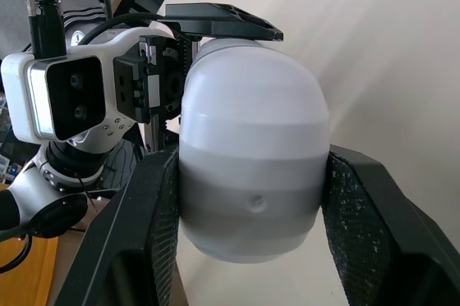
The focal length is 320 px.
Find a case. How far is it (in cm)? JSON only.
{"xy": [253, 155], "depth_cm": 7.8}
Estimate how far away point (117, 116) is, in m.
0.203
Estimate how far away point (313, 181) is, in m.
0.083
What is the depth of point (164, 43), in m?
0.173
